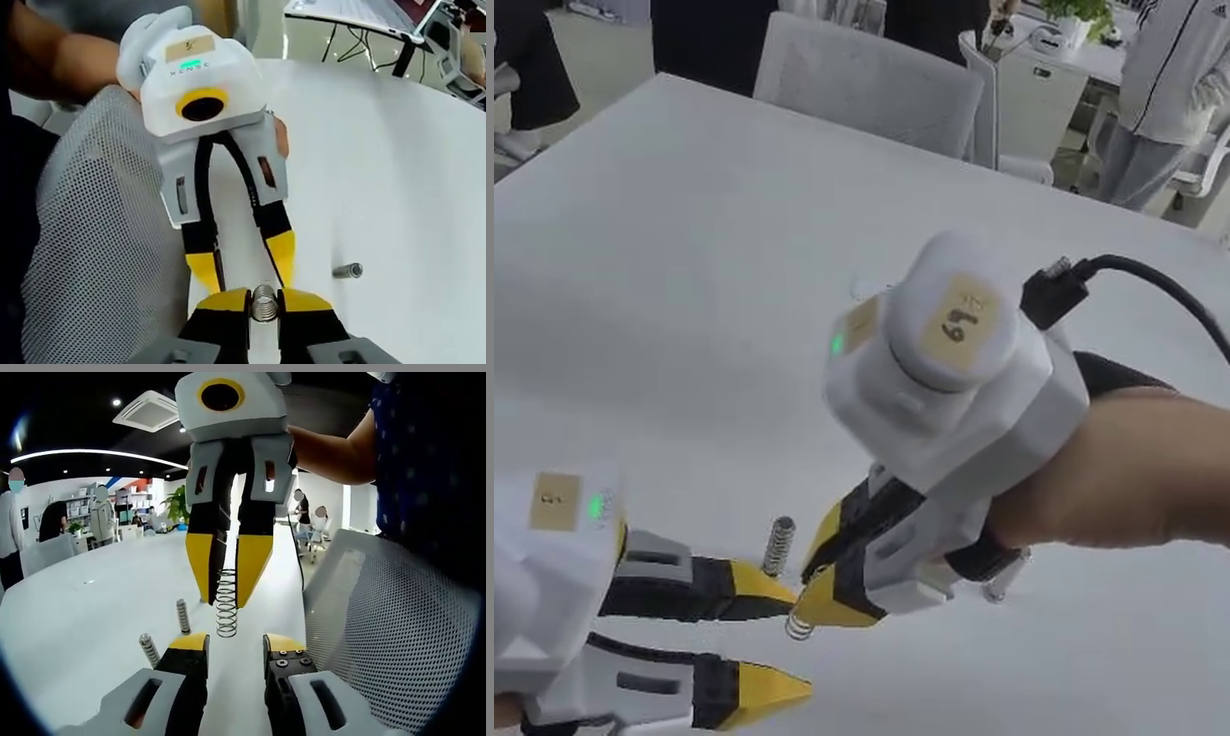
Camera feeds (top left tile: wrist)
> distance camera pixel (x=330, y=201)
Roughly is fine. Say it as you would aloud.
Twenty-six centimetres
> From where this photo was taken, how far away is the short metal cylinder near (x=349, y=272)? Roughly is fine. Say it as you would aloud.
Seventeen centimetres
> Estimate the distance from the camera to pixel (x=349, y=141). Roughly is fine. Say it as you would aloud.
Thirty centimetres
> Range to pixel (x=363, y=122)? Roughly is fine. Say it as you would aloud.
Thirty-one centimetres
